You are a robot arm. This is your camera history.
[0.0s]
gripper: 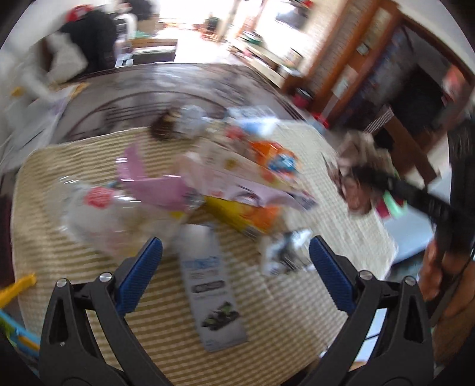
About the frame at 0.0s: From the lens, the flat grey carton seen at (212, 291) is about 167mm away.
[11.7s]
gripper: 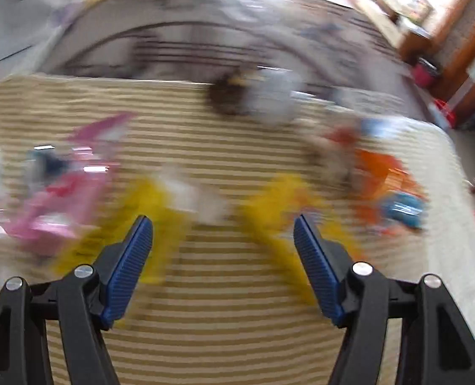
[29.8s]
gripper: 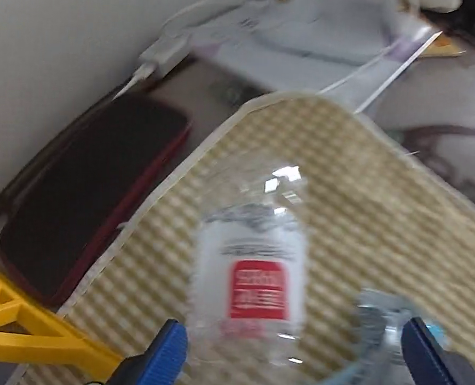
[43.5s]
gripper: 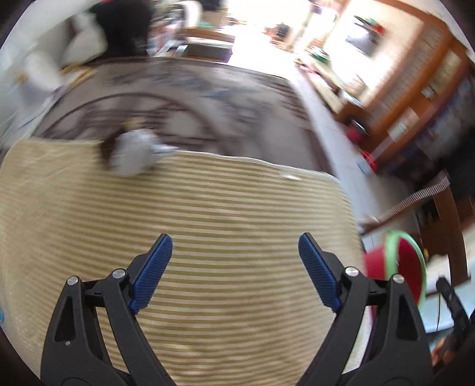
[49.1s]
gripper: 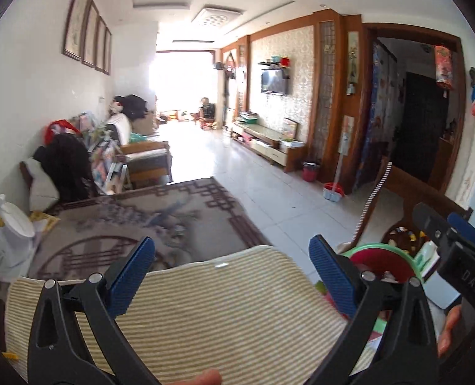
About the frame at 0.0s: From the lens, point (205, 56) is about 2621mm away.
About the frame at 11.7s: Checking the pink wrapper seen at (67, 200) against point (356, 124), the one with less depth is the pink wrapper seen at (67, 200).
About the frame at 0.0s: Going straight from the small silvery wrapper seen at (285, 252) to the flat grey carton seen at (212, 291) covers 104mm.
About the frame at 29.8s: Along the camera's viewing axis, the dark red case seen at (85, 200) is 203mm out.
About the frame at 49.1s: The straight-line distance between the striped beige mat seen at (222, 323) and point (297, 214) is 1641mm.
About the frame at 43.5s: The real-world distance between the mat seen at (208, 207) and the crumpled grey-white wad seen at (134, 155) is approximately 118mm.
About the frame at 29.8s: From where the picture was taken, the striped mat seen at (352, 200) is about 214mm away.
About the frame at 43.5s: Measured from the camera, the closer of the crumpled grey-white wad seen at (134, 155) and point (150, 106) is the crumpled grey-white wad seen at (134, 155).
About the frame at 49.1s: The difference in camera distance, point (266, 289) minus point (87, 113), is -795mm.
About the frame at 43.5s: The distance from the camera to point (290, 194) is 286mm.
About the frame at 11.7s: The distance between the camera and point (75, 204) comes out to 164mm.
